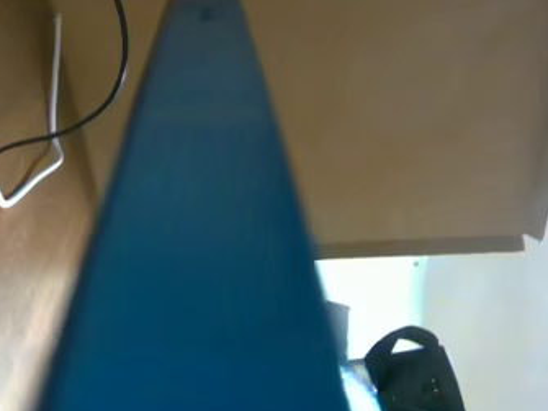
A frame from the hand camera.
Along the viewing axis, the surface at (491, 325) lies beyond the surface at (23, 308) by 2.960m.
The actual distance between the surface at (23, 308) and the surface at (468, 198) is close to 0.750m.
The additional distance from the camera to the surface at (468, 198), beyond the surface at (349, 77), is 0.127m.
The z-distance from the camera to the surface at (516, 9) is 0.811m.
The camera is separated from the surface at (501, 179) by 0.955m.
